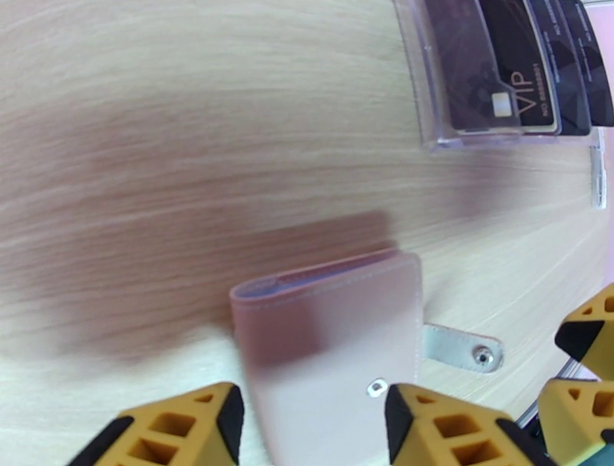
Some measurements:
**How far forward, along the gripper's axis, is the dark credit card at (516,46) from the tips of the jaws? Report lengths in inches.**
2.7

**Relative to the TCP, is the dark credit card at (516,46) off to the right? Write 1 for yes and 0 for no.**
1

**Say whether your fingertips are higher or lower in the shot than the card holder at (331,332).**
lower

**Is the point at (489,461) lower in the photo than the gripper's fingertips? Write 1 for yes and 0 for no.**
1

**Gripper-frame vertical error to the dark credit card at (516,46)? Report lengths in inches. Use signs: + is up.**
4.6

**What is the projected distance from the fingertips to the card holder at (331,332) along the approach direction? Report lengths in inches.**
0.9

